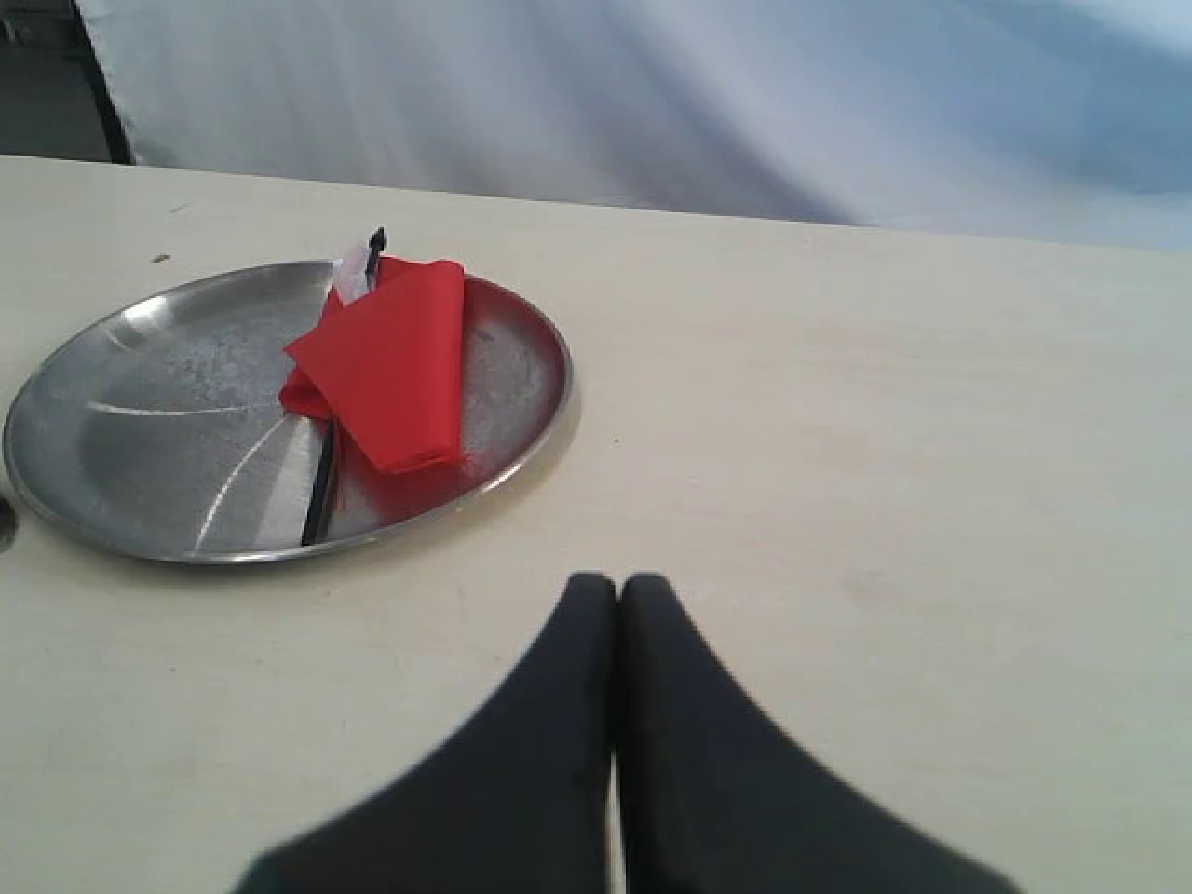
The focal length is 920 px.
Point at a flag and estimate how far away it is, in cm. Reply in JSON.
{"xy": [390, 354], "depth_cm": 42.3}
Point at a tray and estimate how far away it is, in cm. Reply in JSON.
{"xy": [151, 429], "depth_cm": 41.6}
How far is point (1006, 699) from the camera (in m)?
0.316
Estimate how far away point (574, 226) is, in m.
0.622
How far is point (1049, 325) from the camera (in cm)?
52.2
